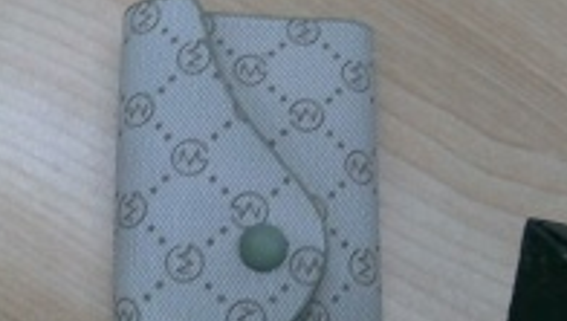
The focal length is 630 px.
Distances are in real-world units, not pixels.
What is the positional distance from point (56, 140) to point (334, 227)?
0.254ft

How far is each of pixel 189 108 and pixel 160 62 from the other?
0.047 ft

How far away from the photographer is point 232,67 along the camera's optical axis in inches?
6.27

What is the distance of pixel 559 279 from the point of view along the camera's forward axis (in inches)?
3.43

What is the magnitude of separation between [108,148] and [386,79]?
0.080 m

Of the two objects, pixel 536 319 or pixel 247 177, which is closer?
pixel 536 319

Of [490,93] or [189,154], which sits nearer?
[189,154]

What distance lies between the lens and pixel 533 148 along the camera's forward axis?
7.38 inches

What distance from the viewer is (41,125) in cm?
16.5

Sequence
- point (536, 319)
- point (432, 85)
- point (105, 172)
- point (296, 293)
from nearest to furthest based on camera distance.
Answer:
point (536, 319) < point (296, 293) < point (105, 172) < point (432, 85)

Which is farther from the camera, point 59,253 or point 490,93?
point 490,93

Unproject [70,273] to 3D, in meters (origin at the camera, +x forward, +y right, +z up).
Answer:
(0.156, -0.055, -0.029)

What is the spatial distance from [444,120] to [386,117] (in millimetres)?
16

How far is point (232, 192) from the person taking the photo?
142 mm

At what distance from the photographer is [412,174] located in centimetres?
17.9

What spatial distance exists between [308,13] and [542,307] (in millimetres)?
119

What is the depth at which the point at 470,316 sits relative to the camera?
0.171 meters

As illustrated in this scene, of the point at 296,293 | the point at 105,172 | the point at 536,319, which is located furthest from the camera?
the point at 105,172

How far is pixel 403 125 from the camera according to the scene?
7.19 inches

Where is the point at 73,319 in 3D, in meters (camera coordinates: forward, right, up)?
(0.153, -0.054, -0.041)

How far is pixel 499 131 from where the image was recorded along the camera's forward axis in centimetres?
18.7

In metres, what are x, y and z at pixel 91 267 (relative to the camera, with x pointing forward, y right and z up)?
(0.157, -0.050, -0.028)

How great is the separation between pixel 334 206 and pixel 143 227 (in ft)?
0.147
